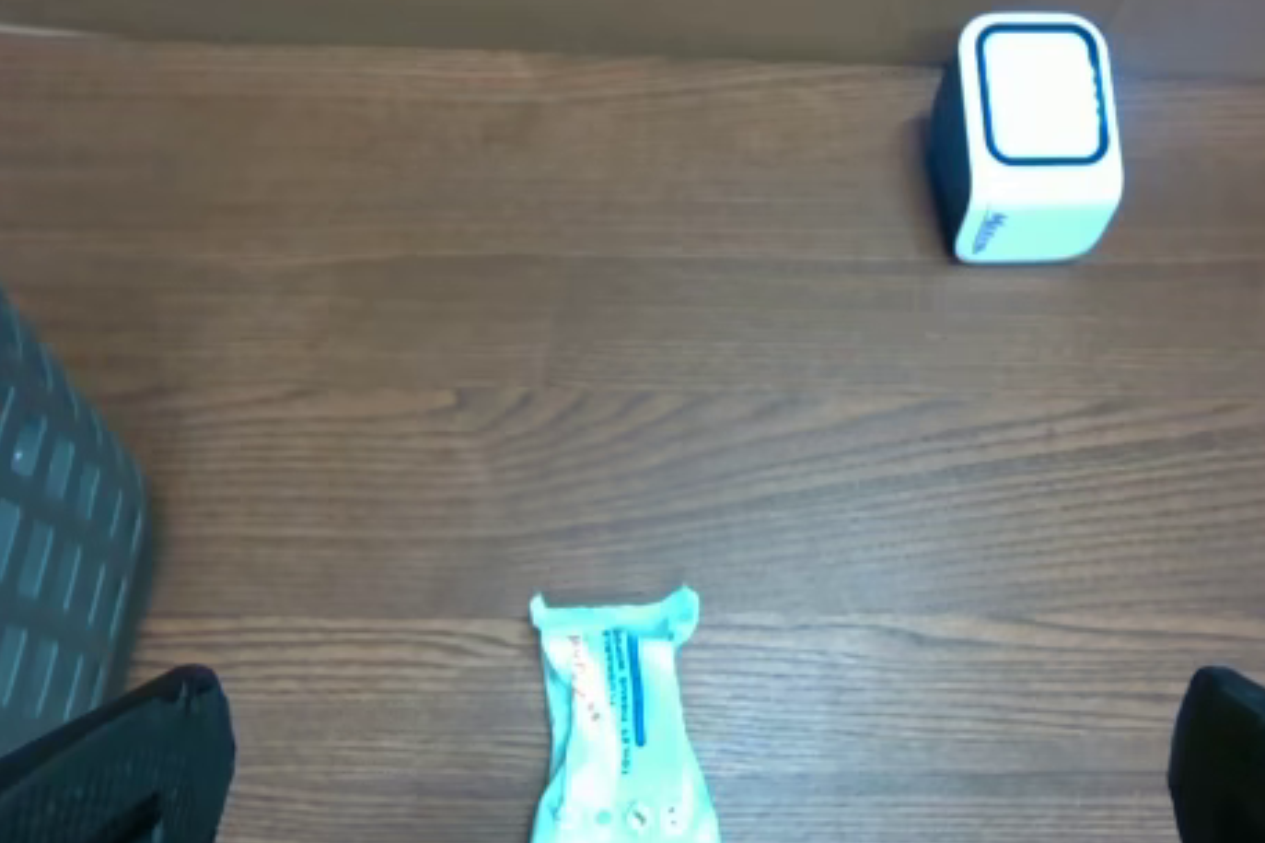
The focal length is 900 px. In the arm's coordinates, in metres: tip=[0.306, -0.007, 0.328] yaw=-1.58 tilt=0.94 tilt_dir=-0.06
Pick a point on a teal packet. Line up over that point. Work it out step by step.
Teal packet: pixel (622, 838)
Where the gripper would land: (622, 827)
Gap right in the image ≈ 0.000 m
Gap up in the image ≈ -0.004 m
Image right, in the arm's axes = (cos(yaw), sin(yaw)) = (cos(-1.58), sin(-1.58)) = (-0.009, -1.000)
Image up, in the arm's axes = (-sin(yaw), cos(yaw)) = (1.000, -0.009)
Move = gap right · image right + gap up · image up = 0.000 · (-0.009, -1.000) + (-0.004) · (1.000, -0.009) = (-0.004, 0.000) m
Target = tip + move = (0.306, -0.007) + (-0.004, 0.000) = (0.302, -0.007) m
Distance to move = √((-0.004)² + 0.000²) = 0.004 m
Lined up to begin with (within 0.02 m)? 0.004 < 0.02, so yes
